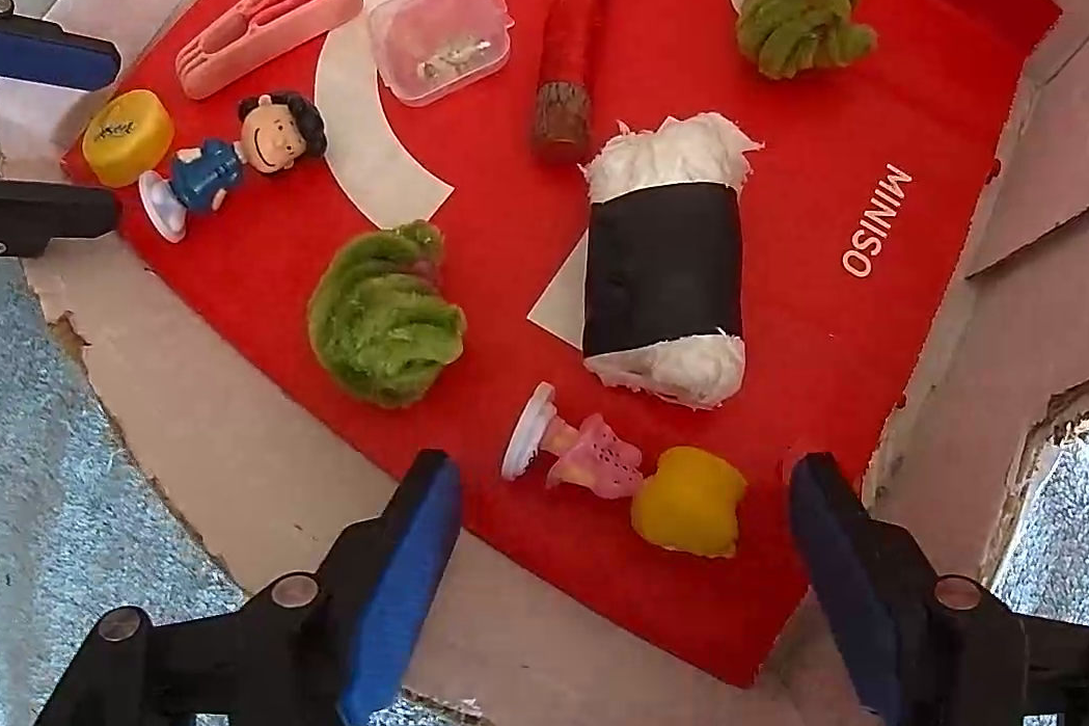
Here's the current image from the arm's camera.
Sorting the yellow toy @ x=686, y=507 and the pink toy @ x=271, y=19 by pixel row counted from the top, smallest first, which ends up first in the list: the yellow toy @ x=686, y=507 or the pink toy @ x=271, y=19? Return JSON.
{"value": "the pink toy"}

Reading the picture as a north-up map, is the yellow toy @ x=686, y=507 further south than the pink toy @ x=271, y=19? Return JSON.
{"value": "yes"}

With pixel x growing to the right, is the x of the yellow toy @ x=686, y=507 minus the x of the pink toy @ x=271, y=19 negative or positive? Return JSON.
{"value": "positive"}

